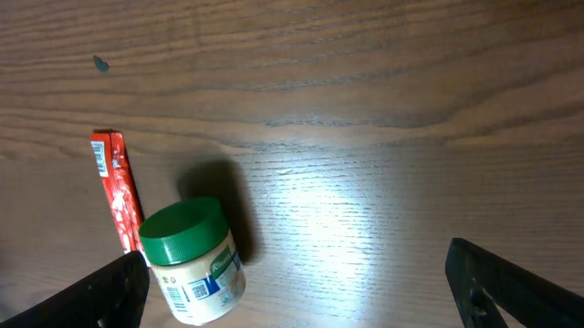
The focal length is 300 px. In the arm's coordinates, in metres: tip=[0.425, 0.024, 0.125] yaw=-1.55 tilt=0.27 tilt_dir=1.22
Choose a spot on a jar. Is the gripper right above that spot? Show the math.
Jar: pixel (185, 233)
Going straight down, the gripper lands at: (335, 152)
Gap right in the image ≈ -0.098 m
Gap up in the image ≈ -0.053 m
Image right, in the arm's axes = (cos(yaw), sin(yaw)) = (cos(-1.55), sin(-1.55)) = (0.021, -1.000)
Image up, in the arm's axes = (-sin(yaw), cos(yaw)) = (1.000, 0.021)
Move = gap right × image right + gap up × image up = -0.098 × (0.021, -1.000) + (-0.053) × (1.000, 0.021) = (-0.055, 0.097) m
Goal = tip + move = (0.425, 0.024) + (-0.055, 0.097) = (0.370, 0.121) m
Distance to move = √((-0.055)² + 0.097²) = 0.112 m
Lined up (within 0.02 m)? 0.112 ≥ 0.02, so no
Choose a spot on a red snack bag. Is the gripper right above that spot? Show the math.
Red snack bag: pixel (108, 145)
Going straight down, the gripper lands at: (335, 152)
Gap right in the image ≈ -0.205 m
Gap up in the image ≈ -0.008 m, ignoring height (the point only appears above the landing spot because of the viewpoint)
Image right, in the arm's axes = (cos(yaw), sin(yaw)) = (cos(-1.55), sin(-1.55)) = (0.021, -1.000)
Image up, in the arm's axes = (-sin(yaw), cos(yaw)) = (1.000, 0.021)
Move = gap right × image right + gap up × image up = -0.205 × (0.021, -1.000) + (-0.008) × (1.000, 0.021) = (-0.012, 0.205) m
Goal = tip + move = (0.425, 0.024) + (-0.012, 0.205) = (0.413, 0.229) m
Distance to move = √((-0.012)² + 0.205²) = 0.205 m
Lined up (within 0.02 m)? 0.205 ≥ 0.02, so no
